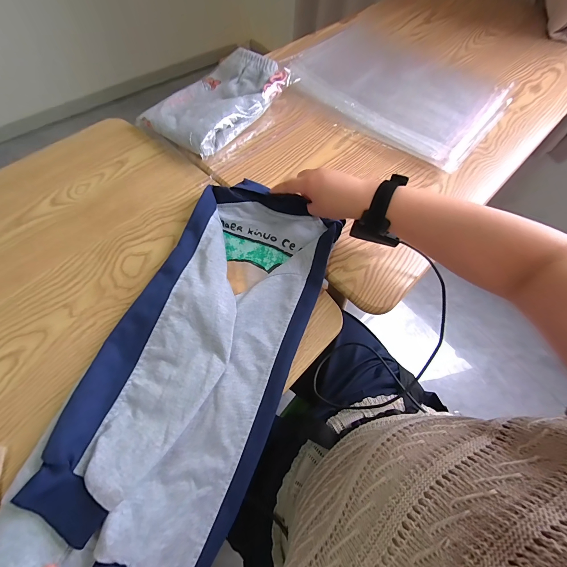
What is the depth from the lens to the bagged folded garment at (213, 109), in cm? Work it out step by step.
Edge pixels: (164, 138), (277, 62)
Physical size parallel to the image plane: about 26.1 cm
Size in pixels = sqrt((277 - 164)^2 + (138 - 62)^2) = 136 px
Focal length: about 280 px
Distance = focal length * physical size / size in pixels = 280 * 26.1 / 136 = 53.7 cm
